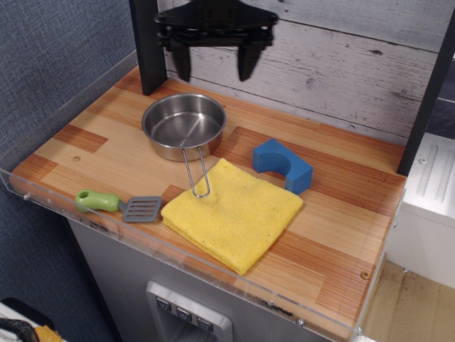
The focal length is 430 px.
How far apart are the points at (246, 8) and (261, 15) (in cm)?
1.5
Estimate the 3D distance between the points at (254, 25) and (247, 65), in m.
0.042
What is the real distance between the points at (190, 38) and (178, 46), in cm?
1.4
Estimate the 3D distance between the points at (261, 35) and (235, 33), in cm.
2.3
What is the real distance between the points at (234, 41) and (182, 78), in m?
0.060
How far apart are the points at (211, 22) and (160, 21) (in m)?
0.042
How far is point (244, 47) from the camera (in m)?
0.378
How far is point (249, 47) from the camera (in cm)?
37.4
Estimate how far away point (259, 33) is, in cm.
37.3
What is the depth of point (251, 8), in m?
0.370
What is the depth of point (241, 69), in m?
0.410
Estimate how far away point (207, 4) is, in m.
0.334
